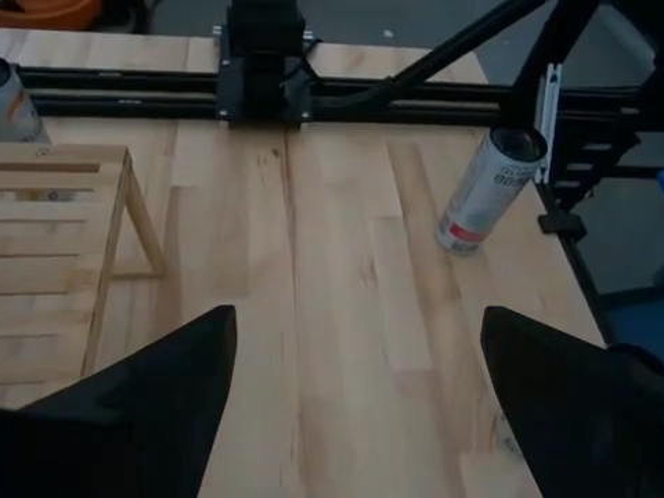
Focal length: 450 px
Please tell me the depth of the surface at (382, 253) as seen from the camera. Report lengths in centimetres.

approx. 51.2 cm

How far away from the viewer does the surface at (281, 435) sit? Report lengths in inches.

approx. 15.4 in

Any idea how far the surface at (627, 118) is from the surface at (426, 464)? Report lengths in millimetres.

approx. 611 mm

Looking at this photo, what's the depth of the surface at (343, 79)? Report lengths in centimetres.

approx. 64.5 cm

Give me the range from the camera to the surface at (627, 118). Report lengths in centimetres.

approx. 68.6 cm

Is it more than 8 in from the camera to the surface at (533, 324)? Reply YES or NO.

NO

